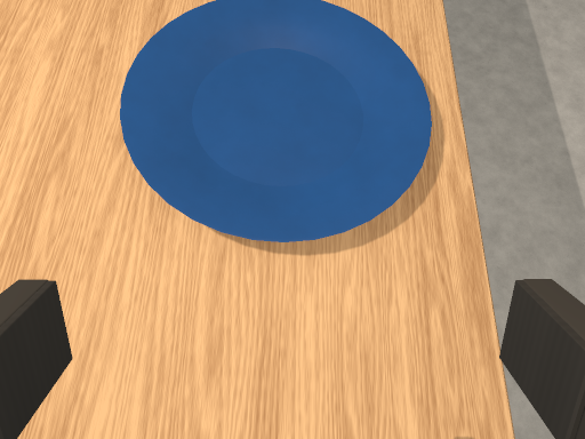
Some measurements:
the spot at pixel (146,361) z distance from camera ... 286mm
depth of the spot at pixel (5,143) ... 346mm
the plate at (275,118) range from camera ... 372mm
